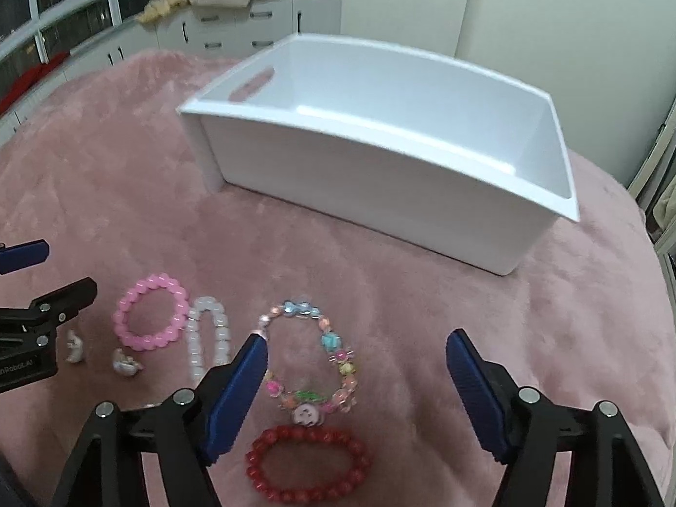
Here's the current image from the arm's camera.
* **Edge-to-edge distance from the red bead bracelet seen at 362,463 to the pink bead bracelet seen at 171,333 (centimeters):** 10
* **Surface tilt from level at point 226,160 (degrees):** 87
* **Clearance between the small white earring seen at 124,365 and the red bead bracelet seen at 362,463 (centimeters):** 10
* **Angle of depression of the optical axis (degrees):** 56
